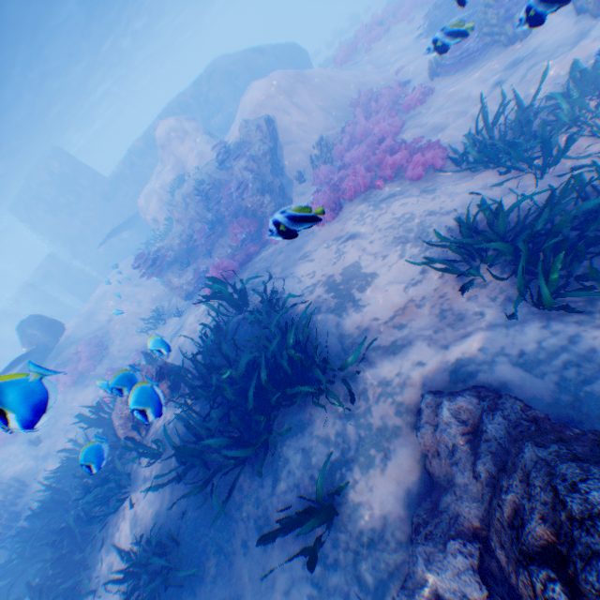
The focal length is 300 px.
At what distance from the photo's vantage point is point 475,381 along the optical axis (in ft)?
13.8

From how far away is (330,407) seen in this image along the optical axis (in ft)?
17.3

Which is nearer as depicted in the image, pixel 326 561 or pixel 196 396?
pixel 326 561

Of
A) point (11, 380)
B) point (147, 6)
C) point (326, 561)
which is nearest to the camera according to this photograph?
point (11, 380)

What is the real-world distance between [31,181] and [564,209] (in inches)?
1495

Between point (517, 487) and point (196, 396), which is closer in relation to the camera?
point (517, 487)

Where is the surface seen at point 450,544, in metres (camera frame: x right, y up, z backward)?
(1.50, -2.43, -2.98)

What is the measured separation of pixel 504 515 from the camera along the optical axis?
2.47 metres

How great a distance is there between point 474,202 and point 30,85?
28.3 meters

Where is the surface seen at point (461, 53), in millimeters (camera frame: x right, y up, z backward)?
(5854, 8908, -10859)

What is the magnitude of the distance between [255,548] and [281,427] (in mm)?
1835

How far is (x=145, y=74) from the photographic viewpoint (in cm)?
4262

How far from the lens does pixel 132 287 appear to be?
17016 millimetres

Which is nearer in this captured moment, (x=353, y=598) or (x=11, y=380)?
(x=11, y=380)

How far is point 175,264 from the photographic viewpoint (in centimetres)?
1416

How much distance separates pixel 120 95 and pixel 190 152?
33.4m

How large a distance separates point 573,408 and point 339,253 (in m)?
5.39

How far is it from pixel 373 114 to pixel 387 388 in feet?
39.5

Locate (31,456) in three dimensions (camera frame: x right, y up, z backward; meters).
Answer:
(-10.88, -6.33, -12.16)

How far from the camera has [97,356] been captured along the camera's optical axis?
49.3 feet

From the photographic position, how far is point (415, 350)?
198 inches

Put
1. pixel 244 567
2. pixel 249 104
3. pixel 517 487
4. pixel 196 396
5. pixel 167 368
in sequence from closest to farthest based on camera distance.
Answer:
pixel 517 487, pixel 244 567, pixel 196 396, pixel 167 368, pixel 249 104

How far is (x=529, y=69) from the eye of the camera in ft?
27.2
